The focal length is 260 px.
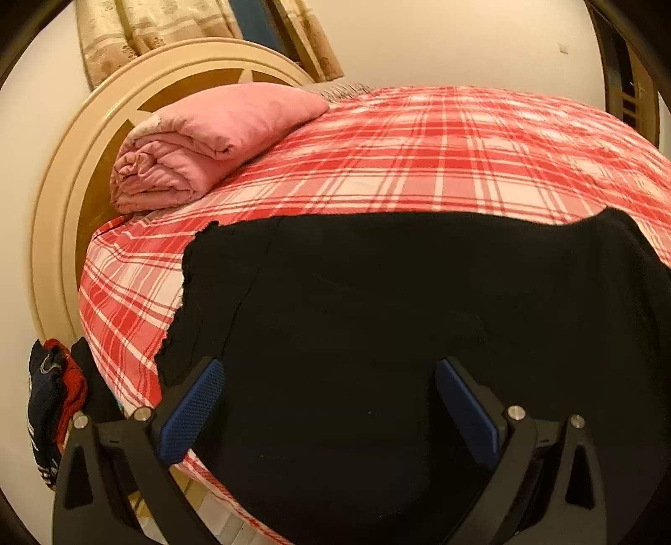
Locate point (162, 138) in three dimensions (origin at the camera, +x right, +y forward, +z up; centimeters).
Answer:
(-31.9, 35.7, 28.4)

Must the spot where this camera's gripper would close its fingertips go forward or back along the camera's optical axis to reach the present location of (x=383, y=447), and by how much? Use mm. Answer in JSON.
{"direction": "back", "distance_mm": 40}

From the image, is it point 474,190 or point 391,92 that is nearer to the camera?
point 474,190

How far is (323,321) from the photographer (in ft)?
0.428

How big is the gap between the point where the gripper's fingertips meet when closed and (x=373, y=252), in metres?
0.060

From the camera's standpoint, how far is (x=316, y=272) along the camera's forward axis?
5.64 inches

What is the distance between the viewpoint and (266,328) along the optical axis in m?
0.135

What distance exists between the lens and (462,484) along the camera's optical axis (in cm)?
7.0

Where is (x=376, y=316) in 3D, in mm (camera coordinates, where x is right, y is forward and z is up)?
(24, 125, -15)

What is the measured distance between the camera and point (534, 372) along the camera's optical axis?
86mm

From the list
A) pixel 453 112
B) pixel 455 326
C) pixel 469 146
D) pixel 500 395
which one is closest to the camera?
pixel 500 395

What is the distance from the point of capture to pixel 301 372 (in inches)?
4.70

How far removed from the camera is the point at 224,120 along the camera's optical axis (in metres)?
0.358

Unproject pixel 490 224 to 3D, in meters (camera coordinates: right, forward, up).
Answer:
(0.100, 0.132, 0.038)

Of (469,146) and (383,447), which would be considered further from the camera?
(469,146)

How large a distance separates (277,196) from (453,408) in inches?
11.32

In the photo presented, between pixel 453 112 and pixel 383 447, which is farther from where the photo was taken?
pixel 453 112

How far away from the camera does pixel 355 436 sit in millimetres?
96

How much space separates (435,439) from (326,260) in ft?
0.355

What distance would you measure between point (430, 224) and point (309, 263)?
0.076 metres

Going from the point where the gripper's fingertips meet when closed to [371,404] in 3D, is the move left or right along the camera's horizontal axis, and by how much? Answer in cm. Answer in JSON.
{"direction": "right", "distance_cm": 1.9}

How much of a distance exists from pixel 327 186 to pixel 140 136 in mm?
441

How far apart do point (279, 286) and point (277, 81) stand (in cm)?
144.4

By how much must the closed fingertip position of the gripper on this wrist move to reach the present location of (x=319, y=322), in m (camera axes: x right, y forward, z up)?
(-0.004, 0.000, 0.016)

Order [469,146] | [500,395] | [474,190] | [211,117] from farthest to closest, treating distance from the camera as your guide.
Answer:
[211,117] → [469,146] → [474,190] → [500,395]

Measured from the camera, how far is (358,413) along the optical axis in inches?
4.02

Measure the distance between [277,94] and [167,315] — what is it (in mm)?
579
